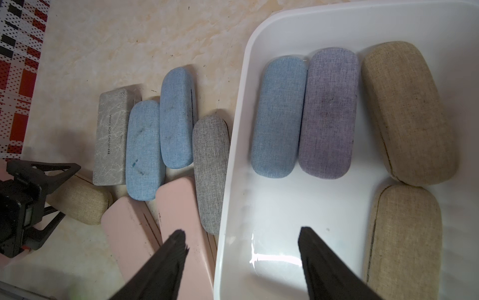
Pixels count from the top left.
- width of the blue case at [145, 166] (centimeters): 5.9
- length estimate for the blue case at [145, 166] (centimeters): 16.2
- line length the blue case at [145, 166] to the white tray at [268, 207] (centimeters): 20.8
